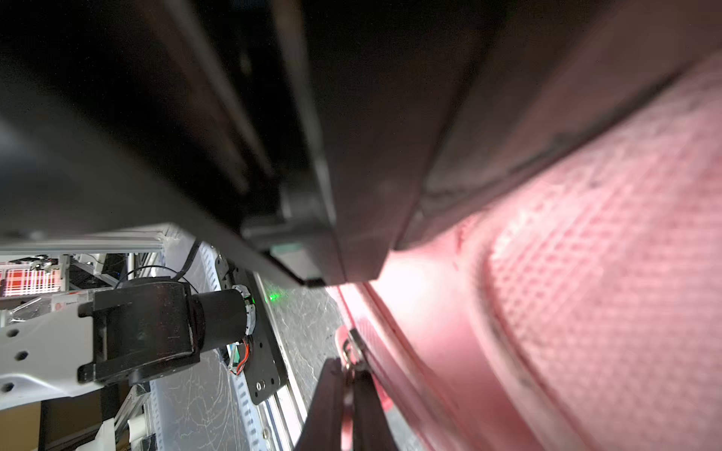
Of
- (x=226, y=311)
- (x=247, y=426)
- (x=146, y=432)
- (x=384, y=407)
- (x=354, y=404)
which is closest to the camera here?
(x=354, y=404)

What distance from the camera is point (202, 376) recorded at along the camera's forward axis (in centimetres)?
41.4

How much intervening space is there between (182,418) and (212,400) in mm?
137

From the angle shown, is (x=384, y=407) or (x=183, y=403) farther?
(x=183, y=403)

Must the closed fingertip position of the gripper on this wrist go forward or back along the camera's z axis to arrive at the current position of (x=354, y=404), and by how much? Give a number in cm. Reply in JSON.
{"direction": "back", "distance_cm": 2.4}

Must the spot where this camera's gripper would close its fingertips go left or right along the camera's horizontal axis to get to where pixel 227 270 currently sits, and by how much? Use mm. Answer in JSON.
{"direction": "left", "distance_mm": 161}

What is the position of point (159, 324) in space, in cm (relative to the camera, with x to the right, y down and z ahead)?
(-17.7, 8.8, 23.7)

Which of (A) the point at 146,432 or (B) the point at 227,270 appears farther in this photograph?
(A) the point at 146,432

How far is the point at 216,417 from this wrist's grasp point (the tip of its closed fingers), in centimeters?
40.4

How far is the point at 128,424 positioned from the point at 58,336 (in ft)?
2.243

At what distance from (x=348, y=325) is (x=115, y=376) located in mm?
244

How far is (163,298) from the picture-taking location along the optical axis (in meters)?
0.246

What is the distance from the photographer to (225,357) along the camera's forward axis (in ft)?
1.211

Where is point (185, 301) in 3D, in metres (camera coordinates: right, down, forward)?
(-0.169, 0.075, 0.264)

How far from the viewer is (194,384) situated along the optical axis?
0.428m

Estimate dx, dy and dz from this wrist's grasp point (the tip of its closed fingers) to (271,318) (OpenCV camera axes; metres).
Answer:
(-0.091, 0.055, 0.212)

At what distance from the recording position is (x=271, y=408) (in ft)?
0.974

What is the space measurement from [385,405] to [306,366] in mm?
111

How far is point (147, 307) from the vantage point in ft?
0.772

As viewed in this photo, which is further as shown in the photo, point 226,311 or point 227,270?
point 227,270

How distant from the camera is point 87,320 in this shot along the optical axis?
0.211 meters

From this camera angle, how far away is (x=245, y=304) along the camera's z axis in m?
0.309

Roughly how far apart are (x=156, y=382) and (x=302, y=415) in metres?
0.492

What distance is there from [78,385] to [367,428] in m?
0.266

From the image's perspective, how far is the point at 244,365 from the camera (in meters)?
0.315

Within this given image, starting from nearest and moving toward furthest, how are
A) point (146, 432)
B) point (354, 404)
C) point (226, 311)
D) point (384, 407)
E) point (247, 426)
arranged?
point (354, 404), point (384, 407), point (226, 311), point (247, 426), point (146, 432)

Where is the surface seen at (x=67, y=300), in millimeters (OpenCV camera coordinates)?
(-238, 60, 215)
